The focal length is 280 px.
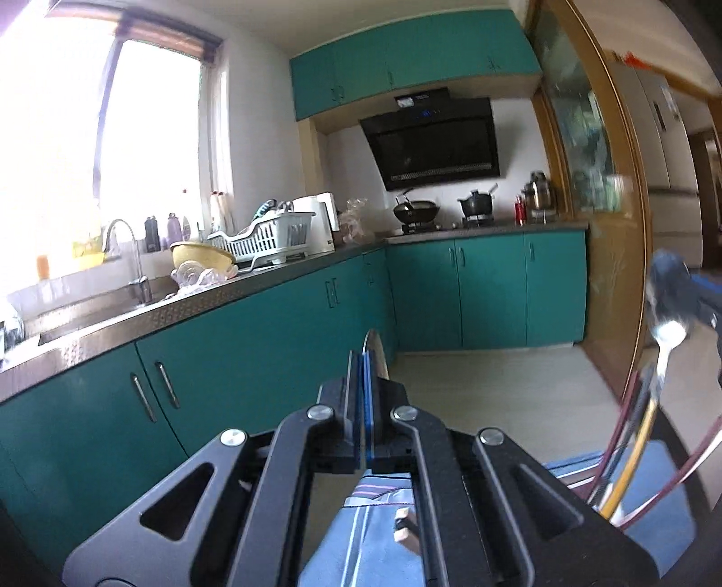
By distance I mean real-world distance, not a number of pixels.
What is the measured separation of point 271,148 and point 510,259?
1611 millimetres

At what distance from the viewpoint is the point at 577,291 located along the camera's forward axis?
1.339 meters

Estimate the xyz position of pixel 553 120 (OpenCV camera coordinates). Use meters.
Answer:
(1.349, -1.164, 1.335)

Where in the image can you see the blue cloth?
[375,533]

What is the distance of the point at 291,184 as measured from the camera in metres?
1.748

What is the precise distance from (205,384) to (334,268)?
68.7cm

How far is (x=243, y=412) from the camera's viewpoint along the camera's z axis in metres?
0.597

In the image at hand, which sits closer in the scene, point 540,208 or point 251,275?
point 251,275

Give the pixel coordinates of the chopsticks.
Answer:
[618, 451]

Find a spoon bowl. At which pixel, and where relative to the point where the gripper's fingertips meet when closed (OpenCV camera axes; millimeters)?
[378, 357], offset (8, -5, -16)

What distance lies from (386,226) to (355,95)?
104.0cm

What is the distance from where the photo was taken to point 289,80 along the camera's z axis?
5.538ft

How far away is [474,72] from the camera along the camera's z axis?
1.287m

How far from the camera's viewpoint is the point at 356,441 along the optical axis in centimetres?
7.1

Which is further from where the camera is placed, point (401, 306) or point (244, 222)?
point (401, 306)

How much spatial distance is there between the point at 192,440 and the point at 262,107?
5.967 ft

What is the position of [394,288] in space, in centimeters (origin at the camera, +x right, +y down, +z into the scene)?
(21.3, 0.8, 176.1)

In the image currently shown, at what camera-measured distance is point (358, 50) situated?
4.858ft

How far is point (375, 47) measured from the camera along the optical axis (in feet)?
4.712

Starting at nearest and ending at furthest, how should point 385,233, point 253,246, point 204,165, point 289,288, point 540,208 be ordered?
point 289,288
point 253,246
point 204,165
point 540,208
point 385,233
